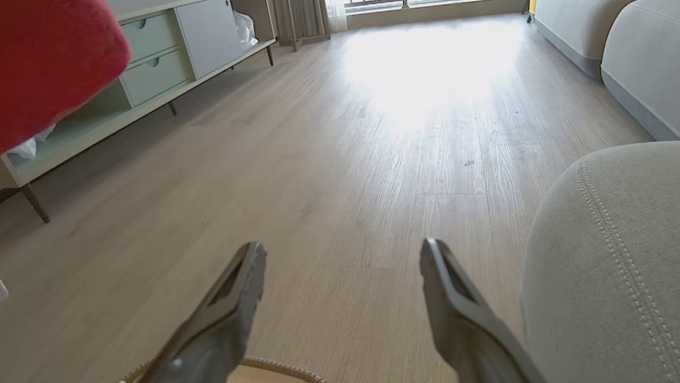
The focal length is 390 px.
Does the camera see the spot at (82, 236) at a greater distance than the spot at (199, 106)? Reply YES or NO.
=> NO
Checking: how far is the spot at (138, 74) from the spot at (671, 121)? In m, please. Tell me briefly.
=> ~1.72 m
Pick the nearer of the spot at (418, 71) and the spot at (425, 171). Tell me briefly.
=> The spot at (425, 171) is closer to the camera.
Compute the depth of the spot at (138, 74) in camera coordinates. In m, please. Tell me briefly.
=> 1.50 m from the camera.
